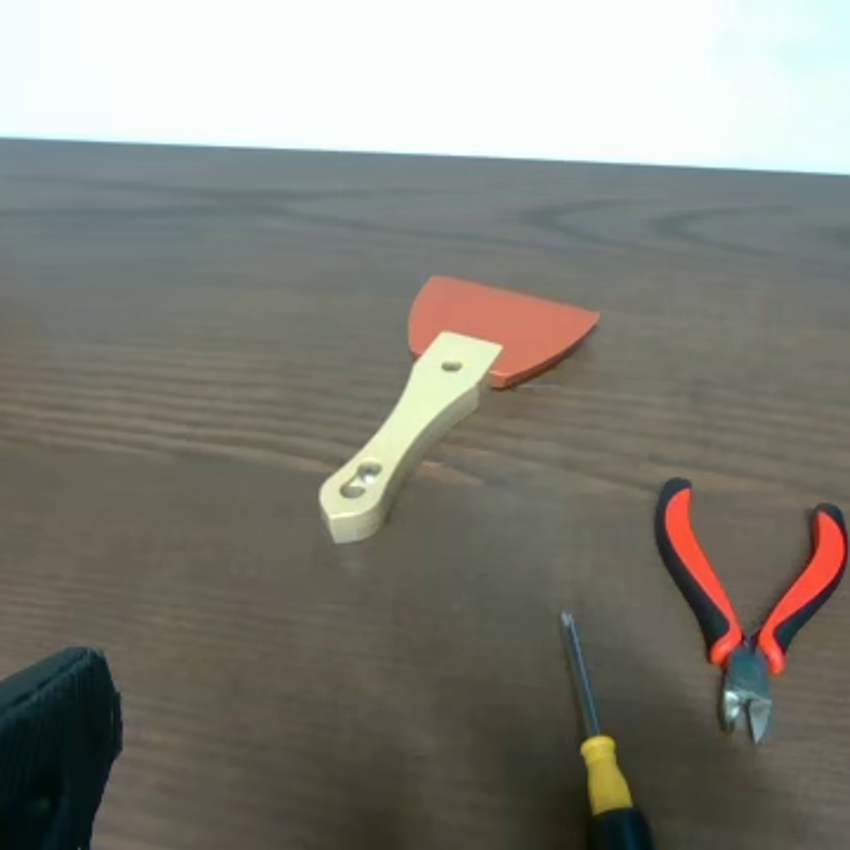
Tell me if the pliers is further right than the fingers. Reply YES or NO. YES
How far apart are the jaw tips and the orange scraper? Report lengths in inches. 11.9
I'd like the distance from the camera to the pliers. Report lengths in inches. 9.9
